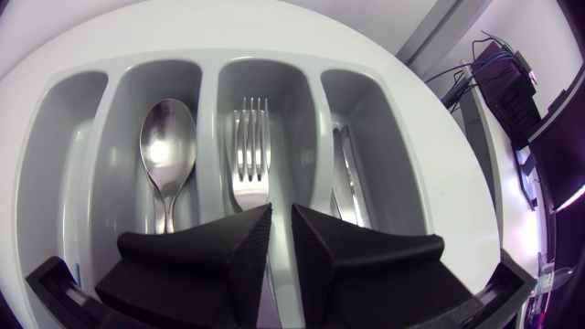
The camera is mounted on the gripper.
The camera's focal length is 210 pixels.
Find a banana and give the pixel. No banana in this image
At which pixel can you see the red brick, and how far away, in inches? No red brick in view
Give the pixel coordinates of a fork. x=250, y=150
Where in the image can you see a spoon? x=168, y=128
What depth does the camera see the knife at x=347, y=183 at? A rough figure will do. 6 inches
